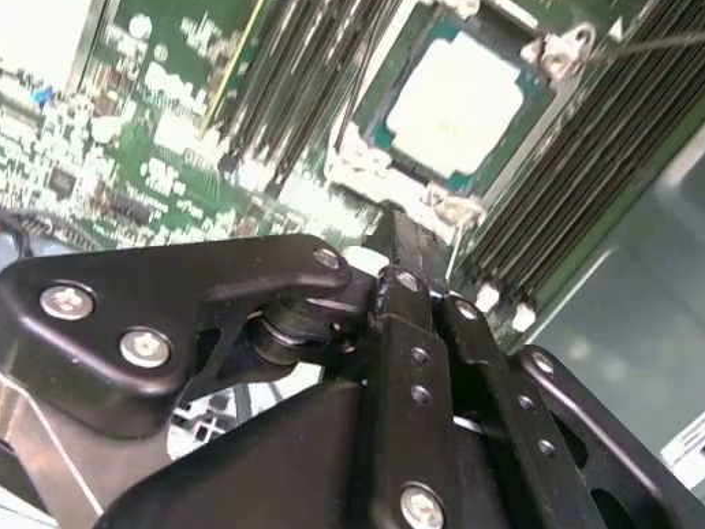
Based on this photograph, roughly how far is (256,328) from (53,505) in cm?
5.1

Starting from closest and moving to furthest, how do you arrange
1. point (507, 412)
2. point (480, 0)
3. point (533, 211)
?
point (507, 412) < point (480, 0) < point (533, 211)

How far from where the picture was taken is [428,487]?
6.5 centimetres

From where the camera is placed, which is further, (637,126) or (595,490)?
(637,126)

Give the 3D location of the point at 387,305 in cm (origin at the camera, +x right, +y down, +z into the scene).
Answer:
(0.7, 0.8, 11.0)

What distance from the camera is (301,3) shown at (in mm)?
205

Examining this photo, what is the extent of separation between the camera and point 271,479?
0.211 feet

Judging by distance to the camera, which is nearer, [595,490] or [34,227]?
[595,490]

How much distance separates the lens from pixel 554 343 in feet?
0.792

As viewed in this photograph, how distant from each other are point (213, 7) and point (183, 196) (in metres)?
0.080

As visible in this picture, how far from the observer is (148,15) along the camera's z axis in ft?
0.696

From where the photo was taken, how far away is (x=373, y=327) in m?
0.101

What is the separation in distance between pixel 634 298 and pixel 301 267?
157 mm

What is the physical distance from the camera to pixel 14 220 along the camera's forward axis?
0.243 meters

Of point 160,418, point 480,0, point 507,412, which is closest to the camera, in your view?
point 160,418

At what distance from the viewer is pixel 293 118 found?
0.733 ft

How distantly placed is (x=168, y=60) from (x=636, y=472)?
0.698 feet

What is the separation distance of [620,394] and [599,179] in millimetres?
91

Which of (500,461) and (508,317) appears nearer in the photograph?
(500,461)

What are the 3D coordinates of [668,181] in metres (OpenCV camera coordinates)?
(0.133, -0.035, 0.223)

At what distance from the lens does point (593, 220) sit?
235 millimetres

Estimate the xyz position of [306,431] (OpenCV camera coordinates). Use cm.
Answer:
(-0.6, 2.3, 7.3)
